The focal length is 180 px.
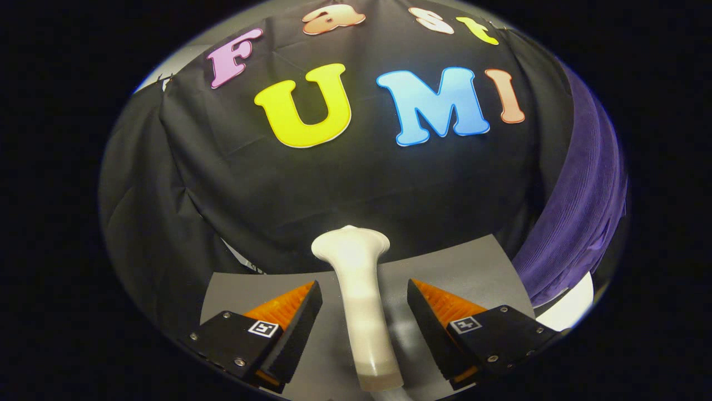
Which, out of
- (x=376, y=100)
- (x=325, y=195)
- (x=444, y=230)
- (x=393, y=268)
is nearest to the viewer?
(x=393, y=268)

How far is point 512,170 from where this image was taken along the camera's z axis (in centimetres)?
64.4

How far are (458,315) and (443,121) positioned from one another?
65.4cm

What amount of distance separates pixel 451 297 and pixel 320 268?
0.83 meters

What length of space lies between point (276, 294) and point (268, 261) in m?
0.64

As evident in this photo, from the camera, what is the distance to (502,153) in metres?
0.59

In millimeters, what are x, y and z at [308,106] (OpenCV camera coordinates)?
(-167, -369, 477)

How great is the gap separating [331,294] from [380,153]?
51.8 cm

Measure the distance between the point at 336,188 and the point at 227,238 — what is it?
1.791ft

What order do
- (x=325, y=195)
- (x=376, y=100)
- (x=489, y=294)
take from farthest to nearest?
1. (x=325, y=195)
2. (x=376, y=100)
3. (x=489, y=294)

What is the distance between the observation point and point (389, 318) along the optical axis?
17.5cm

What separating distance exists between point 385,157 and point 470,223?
58.3 centimetres

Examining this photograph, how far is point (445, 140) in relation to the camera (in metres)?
0.57

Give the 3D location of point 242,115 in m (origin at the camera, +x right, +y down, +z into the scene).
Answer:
(-0.395, -0.352, 0.431)

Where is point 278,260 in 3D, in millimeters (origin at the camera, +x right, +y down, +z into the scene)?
(-398, 292, 777)

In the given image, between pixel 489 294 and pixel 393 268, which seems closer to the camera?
pixel 489 294

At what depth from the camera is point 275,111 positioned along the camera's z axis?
45.6cm

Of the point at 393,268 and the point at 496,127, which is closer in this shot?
the point at 393,268

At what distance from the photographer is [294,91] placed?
1.434 ft

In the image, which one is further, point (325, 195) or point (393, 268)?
point (325, 195)

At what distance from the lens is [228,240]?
630 mm

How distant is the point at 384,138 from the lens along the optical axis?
565 mm

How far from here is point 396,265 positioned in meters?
0.24
